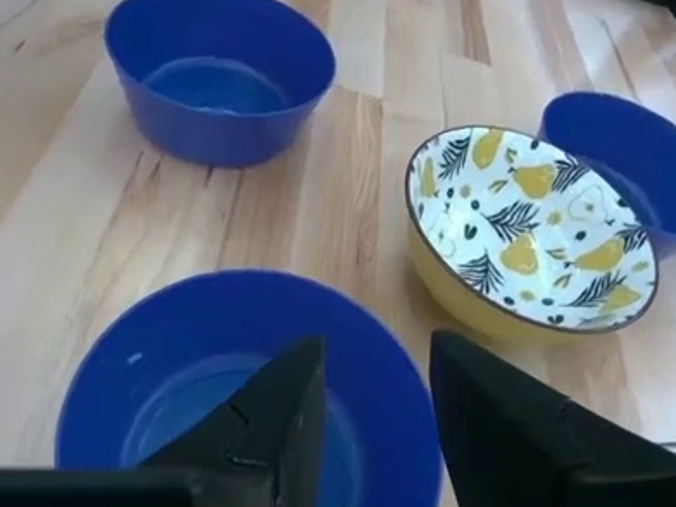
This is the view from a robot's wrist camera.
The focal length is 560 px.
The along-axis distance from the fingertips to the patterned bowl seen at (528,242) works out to 19.5 centimetres.
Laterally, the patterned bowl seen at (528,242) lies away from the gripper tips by 9.7 centimetres to the right.
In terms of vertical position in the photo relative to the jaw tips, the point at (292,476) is further down.
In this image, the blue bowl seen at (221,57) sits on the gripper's left.
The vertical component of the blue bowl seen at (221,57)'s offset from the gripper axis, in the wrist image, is 5.7 centimetres up.
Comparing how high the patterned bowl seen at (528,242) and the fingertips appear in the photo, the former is higher.
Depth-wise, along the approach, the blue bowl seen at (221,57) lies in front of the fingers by 28.0 centimetres.
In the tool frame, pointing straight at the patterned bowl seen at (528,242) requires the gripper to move down.
